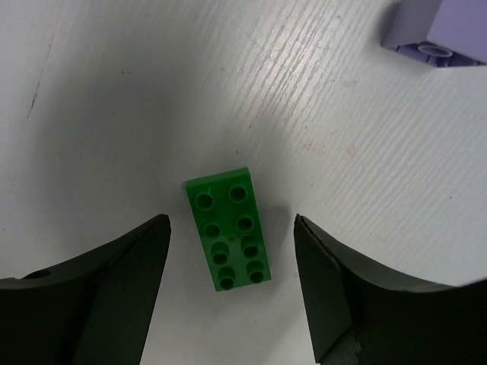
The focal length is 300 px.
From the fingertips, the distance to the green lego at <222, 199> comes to 0.012 m.
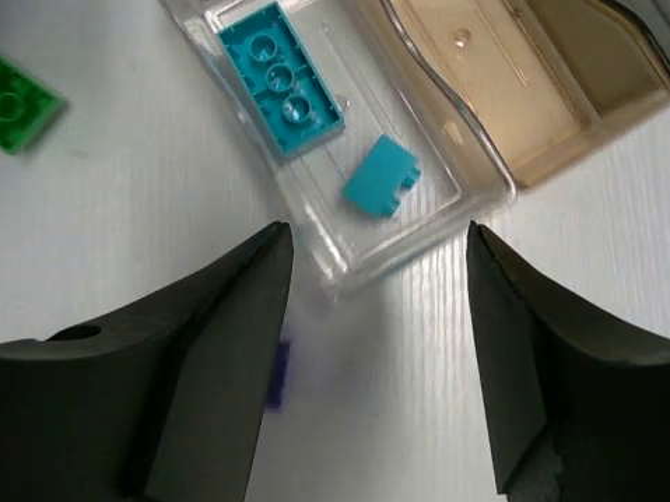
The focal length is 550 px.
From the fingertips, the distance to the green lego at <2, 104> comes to 0.197 m.
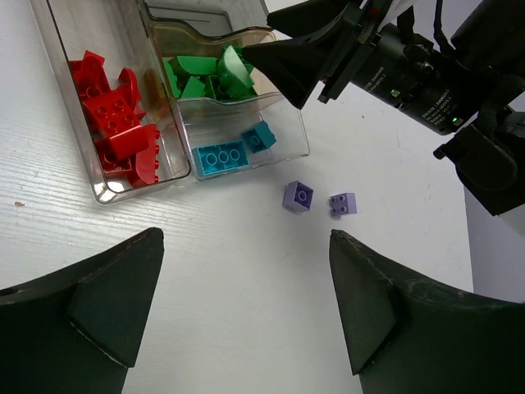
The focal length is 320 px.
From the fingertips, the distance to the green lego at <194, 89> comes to 0.251 m.
